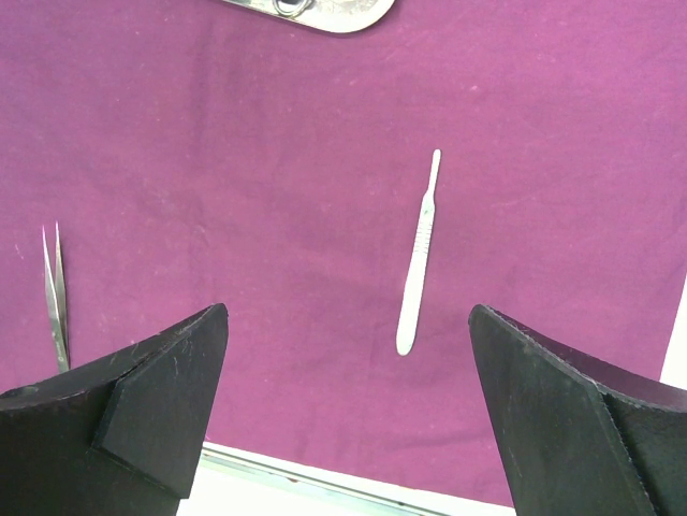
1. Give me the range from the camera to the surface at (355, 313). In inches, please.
11.5 in
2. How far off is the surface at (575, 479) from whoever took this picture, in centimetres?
8.0 cm
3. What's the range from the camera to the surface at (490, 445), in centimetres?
29.0 cm
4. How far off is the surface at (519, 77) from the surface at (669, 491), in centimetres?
23.9 cm
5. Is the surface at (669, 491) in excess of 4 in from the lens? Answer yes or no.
no
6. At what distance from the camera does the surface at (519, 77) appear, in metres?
0.245 m
